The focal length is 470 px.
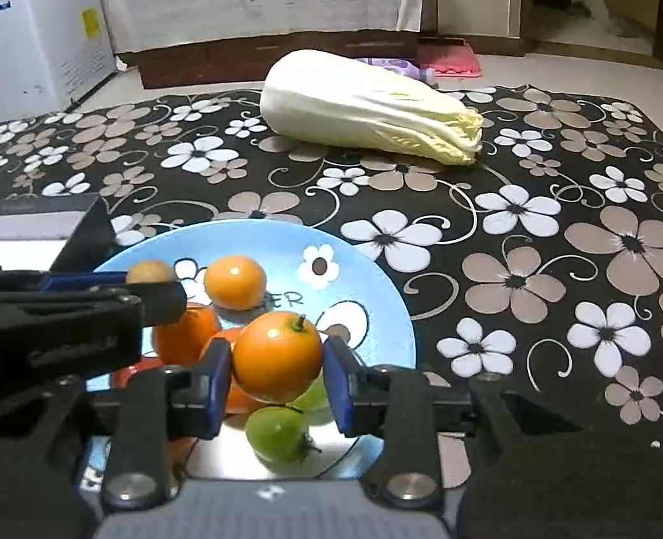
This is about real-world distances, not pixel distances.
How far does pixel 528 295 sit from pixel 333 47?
1596 millimetres

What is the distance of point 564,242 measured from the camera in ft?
1.058

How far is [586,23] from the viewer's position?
89.91 inches

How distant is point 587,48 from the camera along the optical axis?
1.992 m

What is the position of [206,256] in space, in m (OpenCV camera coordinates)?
(-0.080, -0.008, 0.302)

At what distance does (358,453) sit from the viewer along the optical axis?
197 millimetres

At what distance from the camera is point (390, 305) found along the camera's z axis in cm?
24.9

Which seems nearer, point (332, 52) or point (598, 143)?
point (598, 143)

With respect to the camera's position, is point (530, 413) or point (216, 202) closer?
point (530, 413)

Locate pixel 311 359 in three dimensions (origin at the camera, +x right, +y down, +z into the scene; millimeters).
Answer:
(-5, 26, 136)

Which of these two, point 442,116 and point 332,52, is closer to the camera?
point 442,116

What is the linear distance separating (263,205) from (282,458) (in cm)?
22.5

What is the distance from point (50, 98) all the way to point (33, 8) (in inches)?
15.62

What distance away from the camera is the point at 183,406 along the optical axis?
0.089 metres

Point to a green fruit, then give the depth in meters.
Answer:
(279, 433), 0.200 meters

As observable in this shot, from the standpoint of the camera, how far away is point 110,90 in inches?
74.27

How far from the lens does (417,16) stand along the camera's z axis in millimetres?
1519

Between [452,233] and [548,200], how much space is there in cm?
9.8
